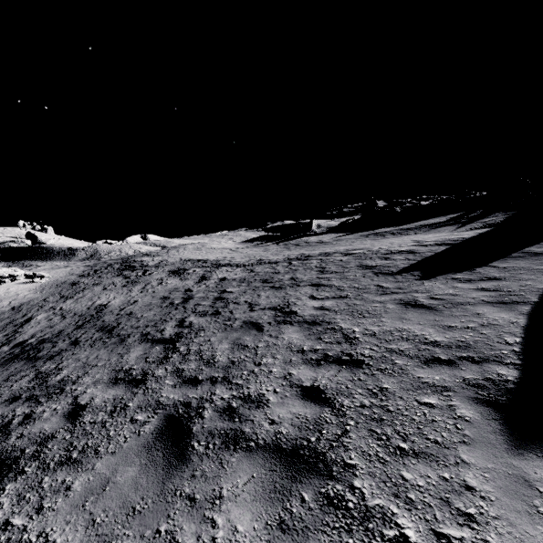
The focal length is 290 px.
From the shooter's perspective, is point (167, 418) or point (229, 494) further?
point (167, 418)

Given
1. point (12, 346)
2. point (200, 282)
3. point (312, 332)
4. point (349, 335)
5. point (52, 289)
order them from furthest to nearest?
point (52, 289) → point (200, 282) → point (12, 346) → point (312, 332) → point (349, 335)

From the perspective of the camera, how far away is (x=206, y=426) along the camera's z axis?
390 centimetres

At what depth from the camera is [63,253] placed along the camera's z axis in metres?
52.9

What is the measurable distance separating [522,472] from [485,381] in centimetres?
144

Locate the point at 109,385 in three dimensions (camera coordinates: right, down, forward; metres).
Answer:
(-3.24, 2.29, 5.84)

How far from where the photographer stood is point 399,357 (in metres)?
4.75

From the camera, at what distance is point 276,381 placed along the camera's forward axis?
4.70m

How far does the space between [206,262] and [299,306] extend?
67.2ft

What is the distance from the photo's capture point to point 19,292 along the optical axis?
23.4 m

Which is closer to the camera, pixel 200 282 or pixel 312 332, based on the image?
pixel 312 332

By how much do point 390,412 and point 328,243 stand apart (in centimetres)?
2985

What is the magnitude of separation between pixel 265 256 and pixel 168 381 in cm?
2214

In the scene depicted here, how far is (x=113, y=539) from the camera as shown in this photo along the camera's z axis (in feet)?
8.45

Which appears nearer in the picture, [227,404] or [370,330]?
[227,404]

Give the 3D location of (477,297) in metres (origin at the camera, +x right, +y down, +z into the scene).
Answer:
(4.86, 0.64, 6.81)

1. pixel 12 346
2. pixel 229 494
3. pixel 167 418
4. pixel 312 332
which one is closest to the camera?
pixel 229 494

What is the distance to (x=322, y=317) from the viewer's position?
7.37 metres

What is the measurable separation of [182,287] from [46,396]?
11.0 metres

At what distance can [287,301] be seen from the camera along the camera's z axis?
9.47 m

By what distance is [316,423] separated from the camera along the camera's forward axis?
356 centimetres

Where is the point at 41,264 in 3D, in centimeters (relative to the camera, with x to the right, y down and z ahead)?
(-3737, -109, 4802)

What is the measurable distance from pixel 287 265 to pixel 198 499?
52.7 feet
